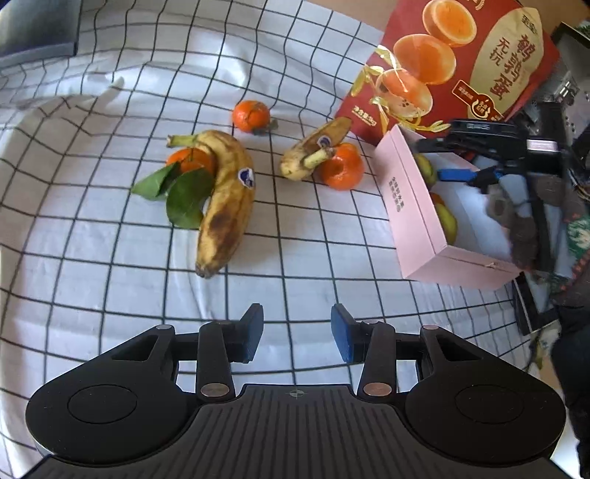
### Does the black grid seen at (110,258) appear deeper in the image than the surface at (306,67)?
No.

### Please tell me the depth of the leafy tangerine seen at (190,158) as seen from the camera. Give it in inches. Leave out the unit.
8.3

### Roughly how much farther back than the surface at (498,126) is the surface at (393,150) in inches? Leave out the unit.
5.3

### What's the straight distance from the black grid seen at (110,258) over to the surface at (320,59) in inches? Leave out the unit.
15.5

### Does the surface at (320,59) or the surface at (181,223) sit farther from the camera?
surface at (320,59)

### The surface at (498,126) from the leafy tangerine seen at (190,158), distance in inches? Leave out the unit.
11.2

### Give me the range from the camera to the surface at (478,87). Give it in inches. Leave out the unit.
11.1

### Looking at this photo, what's the depth of the surface at (278,244) in inches? Leave out the unit.
9.7

